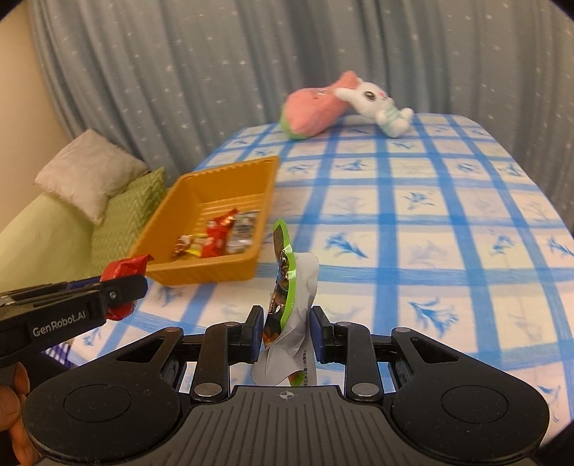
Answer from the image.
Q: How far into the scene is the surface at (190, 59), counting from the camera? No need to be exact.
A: 0.76 meters, roughly.
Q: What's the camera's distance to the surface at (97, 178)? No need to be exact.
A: Estimated at 0.91 meters.
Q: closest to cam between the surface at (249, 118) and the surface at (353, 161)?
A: The surface at (353, 161) is closer to the camera.
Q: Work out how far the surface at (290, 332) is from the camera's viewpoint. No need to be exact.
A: Roughly 0.12 meters.
